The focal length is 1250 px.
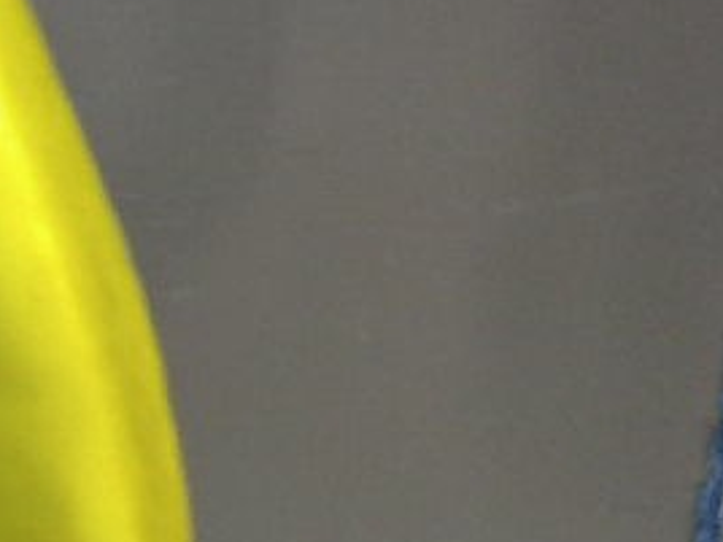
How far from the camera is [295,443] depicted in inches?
16.46

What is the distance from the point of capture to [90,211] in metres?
0.155

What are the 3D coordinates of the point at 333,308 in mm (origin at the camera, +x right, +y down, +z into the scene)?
(-9, 12, 409)

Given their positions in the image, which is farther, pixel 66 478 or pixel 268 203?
pixel 268 203

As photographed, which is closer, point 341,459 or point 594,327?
point 594,327

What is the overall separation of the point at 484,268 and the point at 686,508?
0.092 m

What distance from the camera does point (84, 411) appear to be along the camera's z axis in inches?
5.90

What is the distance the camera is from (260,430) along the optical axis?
423 millimetres

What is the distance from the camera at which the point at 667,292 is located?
36.9 centimetres

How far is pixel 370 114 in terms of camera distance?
40.0 cm

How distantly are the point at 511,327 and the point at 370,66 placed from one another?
94 millimetres

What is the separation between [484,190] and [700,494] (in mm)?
110

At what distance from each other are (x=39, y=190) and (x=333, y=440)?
27.4cm

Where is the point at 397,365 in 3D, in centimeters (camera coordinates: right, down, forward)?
(1.2, 3.0, 40.2)

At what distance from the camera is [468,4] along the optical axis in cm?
38.5

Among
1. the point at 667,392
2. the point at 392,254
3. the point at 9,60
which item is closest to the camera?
the point at 9,60

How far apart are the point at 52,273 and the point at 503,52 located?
0.845ft

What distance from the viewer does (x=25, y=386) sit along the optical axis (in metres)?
0.148

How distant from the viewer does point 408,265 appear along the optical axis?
1.308ft

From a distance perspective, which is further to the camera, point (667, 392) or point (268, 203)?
point (268, 203)

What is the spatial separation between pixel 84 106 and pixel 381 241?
123 mm

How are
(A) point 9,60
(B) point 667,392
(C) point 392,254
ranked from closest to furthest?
(A) point 9,60
(B) point 667,392
(C) point 392,254

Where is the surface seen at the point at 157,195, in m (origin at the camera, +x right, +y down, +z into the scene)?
(-0.071, -0.026, 0.432)
